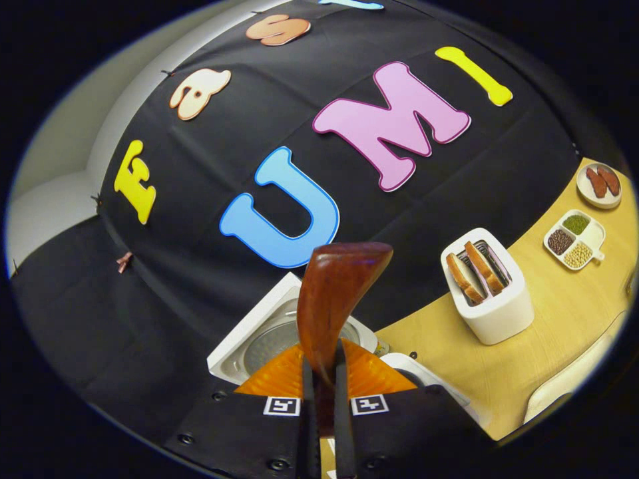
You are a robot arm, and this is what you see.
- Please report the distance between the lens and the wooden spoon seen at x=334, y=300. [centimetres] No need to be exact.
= 9
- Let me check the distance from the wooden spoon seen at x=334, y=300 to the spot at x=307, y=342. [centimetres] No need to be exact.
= 3
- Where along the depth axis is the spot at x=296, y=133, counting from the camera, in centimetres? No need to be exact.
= 49
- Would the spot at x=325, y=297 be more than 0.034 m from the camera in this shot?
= yes
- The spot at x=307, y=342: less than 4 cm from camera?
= no
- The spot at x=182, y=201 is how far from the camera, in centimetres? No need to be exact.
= 61
